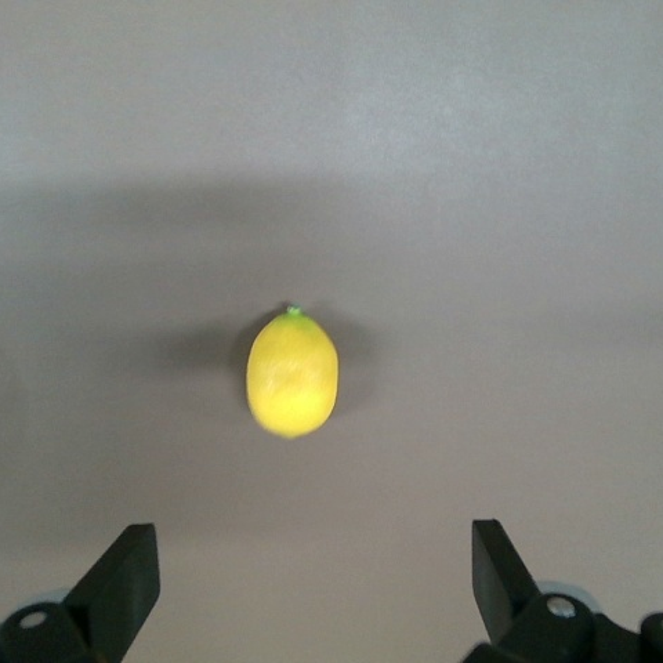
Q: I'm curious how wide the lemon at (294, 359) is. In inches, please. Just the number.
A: 2.2
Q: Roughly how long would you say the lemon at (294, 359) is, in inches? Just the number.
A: 3.3
